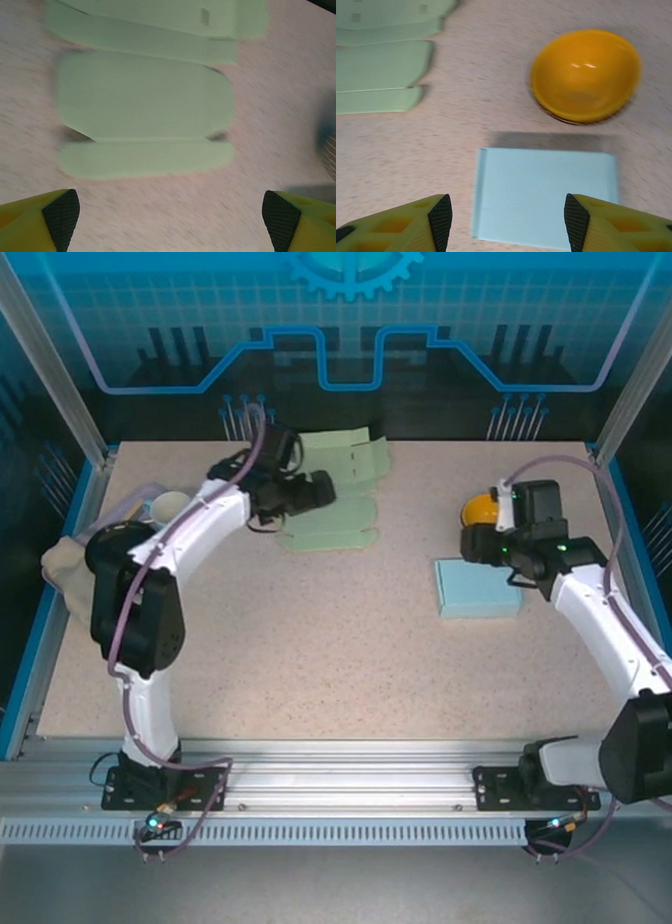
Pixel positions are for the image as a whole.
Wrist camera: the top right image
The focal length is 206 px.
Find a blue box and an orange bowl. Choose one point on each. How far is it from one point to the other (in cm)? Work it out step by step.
Blue box: pixel (546, 201), depth ≈ 21.9 cm
Orange bowl: pixel (585, 73), depth ≈ 25.3 cm
Gap across the image ≈ 15.6 cm
Depth gap = 25.3 - 21.9 = 3.4 cm
Distance = sqrt(gap across the image^2 + depth gap^2) = sqrt(15.6^2 + 3.4^2) = 16.0 cm
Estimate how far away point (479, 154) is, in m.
0.249
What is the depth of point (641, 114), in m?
0.272
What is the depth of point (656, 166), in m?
0.252
